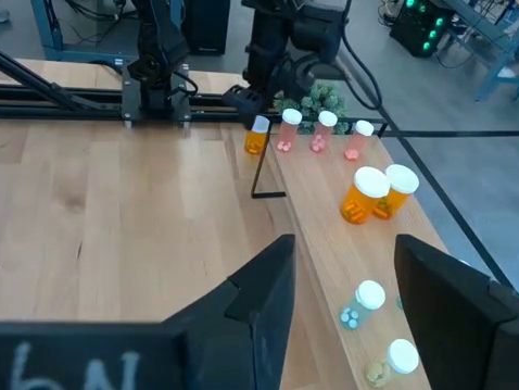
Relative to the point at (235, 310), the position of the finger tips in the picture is higher.
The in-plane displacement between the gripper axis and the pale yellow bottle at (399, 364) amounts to 2.6 inches right and 7.3 inches down.
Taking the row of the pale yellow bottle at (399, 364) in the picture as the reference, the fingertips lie above it.
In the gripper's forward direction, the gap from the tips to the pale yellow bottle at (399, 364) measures 5.1 inches.
